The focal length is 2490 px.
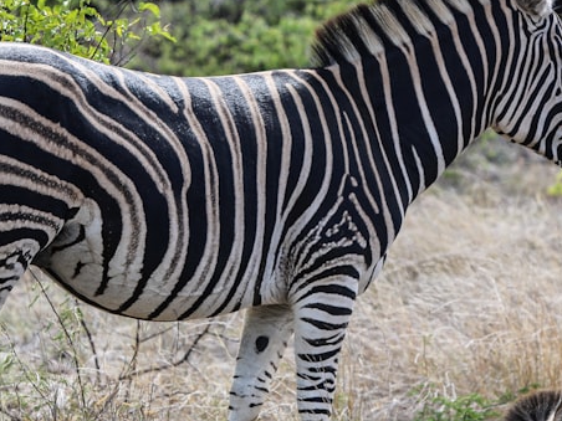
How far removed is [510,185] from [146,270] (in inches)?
547

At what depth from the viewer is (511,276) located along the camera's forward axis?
17174 millimetres

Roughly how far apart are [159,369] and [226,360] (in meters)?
2.91

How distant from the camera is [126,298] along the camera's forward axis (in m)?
10.5

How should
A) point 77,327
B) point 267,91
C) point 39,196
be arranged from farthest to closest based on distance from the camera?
point 77,327, point 267,91, point 39,196

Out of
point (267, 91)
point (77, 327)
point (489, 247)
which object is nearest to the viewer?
point (267, 91)

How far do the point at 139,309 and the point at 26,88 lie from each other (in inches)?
58.5

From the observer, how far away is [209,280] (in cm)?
1066

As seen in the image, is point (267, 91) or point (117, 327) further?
point (117, 327)

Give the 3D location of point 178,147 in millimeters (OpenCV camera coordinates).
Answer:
(-425, -263, 10349)

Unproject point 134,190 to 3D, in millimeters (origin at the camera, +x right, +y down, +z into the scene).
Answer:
(-589, -80, 10080)

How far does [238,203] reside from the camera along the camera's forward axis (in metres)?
10.7

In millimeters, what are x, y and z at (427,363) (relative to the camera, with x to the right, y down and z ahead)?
(860, 900, 14656)

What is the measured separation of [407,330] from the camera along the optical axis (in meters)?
15.5

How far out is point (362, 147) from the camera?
11.4 m

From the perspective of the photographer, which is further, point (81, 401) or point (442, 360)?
point (442, 360)

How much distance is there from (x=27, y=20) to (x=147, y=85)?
1.84m

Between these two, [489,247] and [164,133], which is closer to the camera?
[164,133]

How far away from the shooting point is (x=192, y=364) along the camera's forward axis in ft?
48.2

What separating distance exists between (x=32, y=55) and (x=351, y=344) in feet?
19.2

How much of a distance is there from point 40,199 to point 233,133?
4.71 feet

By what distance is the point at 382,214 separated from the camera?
11.4m

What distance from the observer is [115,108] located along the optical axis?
10.1 meters
